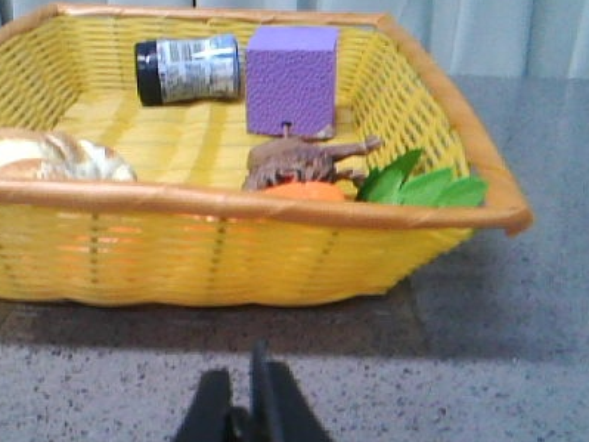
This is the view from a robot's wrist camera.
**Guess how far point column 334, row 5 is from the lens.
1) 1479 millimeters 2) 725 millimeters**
2

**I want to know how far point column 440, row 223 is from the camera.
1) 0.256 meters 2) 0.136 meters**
1

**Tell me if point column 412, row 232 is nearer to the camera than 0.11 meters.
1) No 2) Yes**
1

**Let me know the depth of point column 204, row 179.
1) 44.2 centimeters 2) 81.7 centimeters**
1

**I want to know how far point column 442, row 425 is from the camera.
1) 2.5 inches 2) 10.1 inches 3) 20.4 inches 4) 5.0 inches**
2

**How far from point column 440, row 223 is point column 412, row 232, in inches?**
0.5 inches

